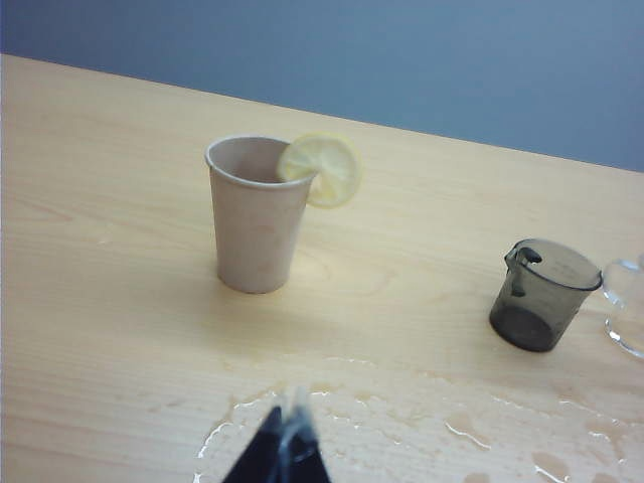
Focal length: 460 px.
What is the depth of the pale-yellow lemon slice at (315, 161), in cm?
29.9
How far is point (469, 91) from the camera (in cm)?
66.4
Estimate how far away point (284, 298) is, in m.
0.330
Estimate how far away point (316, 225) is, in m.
0.420
